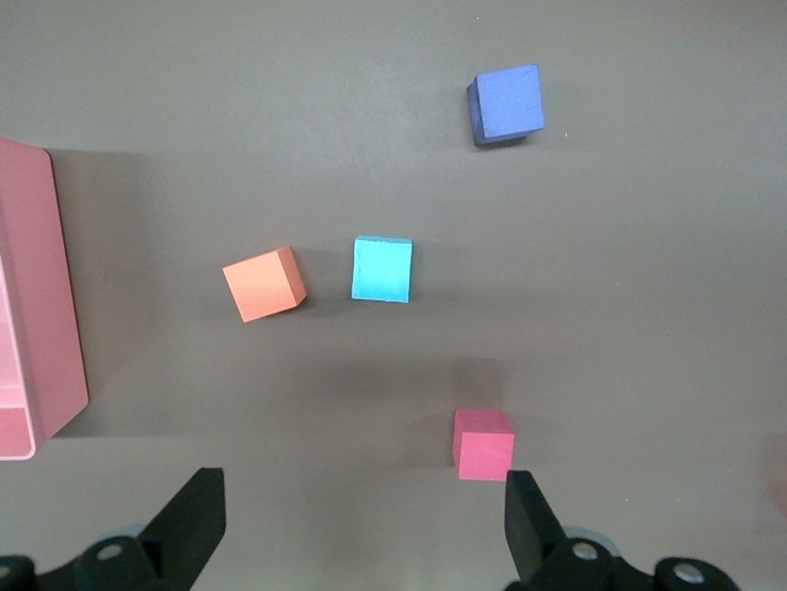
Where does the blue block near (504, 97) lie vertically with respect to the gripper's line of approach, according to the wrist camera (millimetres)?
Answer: 229 mm up
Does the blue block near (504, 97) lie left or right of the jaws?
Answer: right
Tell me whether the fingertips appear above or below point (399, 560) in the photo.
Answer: above
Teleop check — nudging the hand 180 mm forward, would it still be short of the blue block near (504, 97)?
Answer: yes
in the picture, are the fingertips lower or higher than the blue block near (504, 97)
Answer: lower
